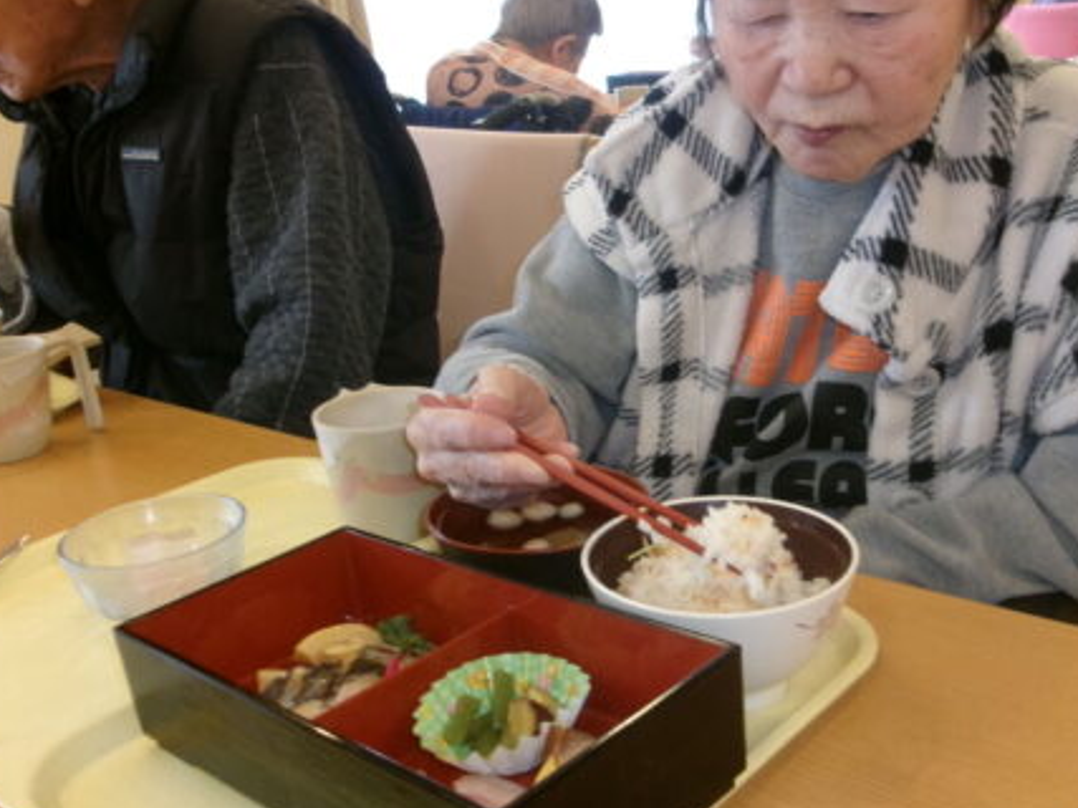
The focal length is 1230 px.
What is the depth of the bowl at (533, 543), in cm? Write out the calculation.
Edges: (431, 503), (581, 550)
Actual size ≈ 8.2 cm
Size in pixels = √((581 - 431)² + (550 - 503)²) = 157 px
Depth = focal length · actual size / size in pixels = 1230 · 8.2 / 157 = 64.2 cm
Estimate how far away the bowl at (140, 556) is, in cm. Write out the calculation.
Edges: (73, 584), (245, 509)
Actual size ≈ 10.8 cm
Size in pixels = √((245 - 73)² + (584 - 509)²) = 188 px
Depth = focal length · actual size / size in pixels = 1230 · 10.8 / 188 = 70.7 cm
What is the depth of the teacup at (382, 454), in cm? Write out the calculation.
Edges: (378, 384), (378, 536)
Actual size ≈ 9.5 cm
Size in pixels = 536 - 384 = 152 px
Depth = focal length · actual size / size in pixels = 1230 · 9.5 / 152 = 76.9 cm
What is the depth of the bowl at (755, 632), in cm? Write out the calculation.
Edges: (605, 523), (808, 676)
Actual size ≈ 11.6 cm
Size in pixels = √((808 - 605)² + (676 - 523)²) = 254 px
Depth = focal length · actual size / size in pixels = 1230 · 11.6 / 254 = 56.2 cm
